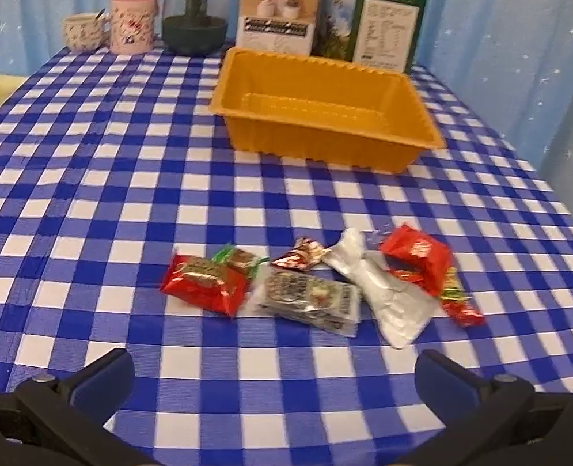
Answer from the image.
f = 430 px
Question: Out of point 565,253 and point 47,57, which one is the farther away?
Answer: point 47,57

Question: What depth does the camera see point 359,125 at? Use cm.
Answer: 59.9

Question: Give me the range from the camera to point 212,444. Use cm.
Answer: 24.6

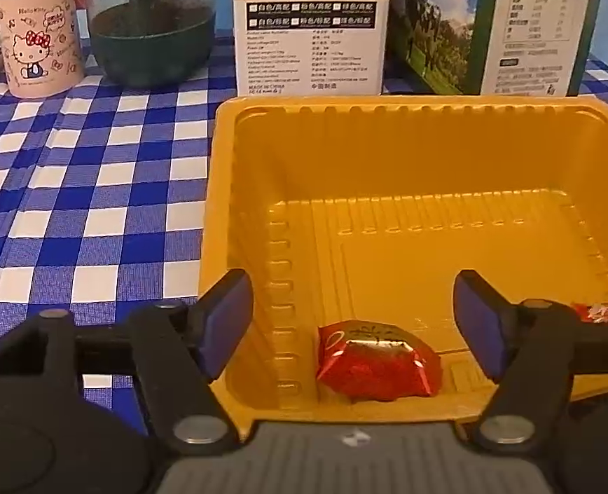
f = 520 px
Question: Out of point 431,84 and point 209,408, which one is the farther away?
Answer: point 431,84

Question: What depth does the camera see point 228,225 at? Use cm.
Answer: 24.2

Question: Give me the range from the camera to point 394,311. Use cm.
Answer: 28.7

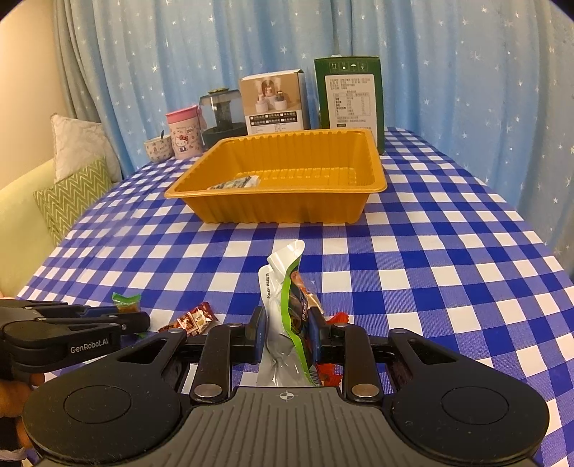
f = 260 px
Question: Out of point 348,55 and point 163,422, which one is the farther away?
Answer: point 348,55

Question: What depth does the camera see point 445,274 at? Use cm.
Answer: 23.2

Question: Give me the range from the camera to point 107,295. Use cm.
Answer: 27.1

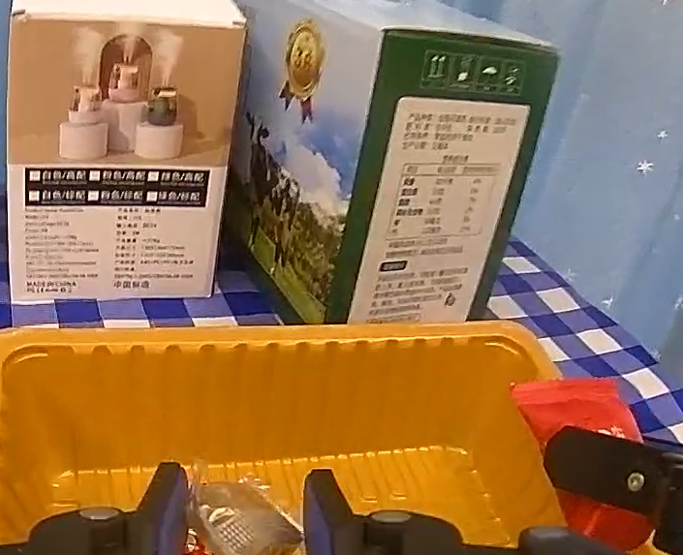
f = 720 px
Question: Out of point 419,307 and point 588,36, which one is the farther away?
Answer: point 588,36

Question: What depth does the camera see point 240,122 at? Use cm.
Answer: 48.7

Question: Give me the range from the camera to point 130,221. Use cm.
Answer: 42.5

